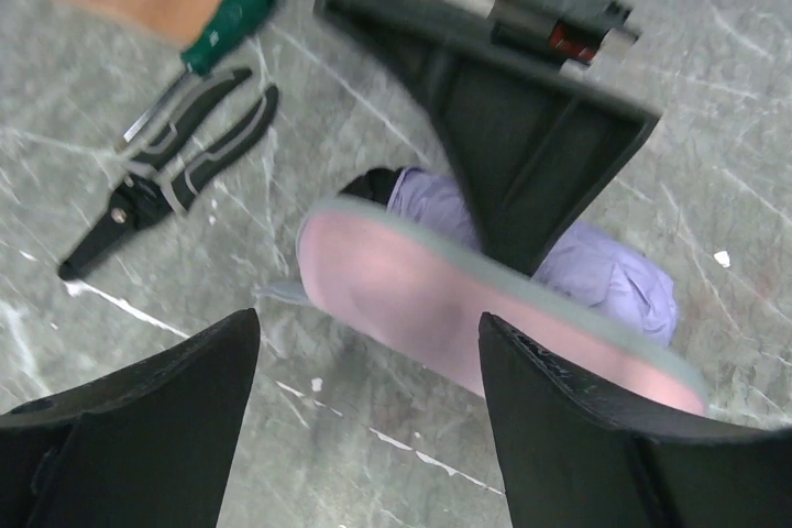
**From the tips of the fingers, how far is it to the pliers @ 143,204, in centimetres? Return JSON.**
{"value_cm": 21.2}

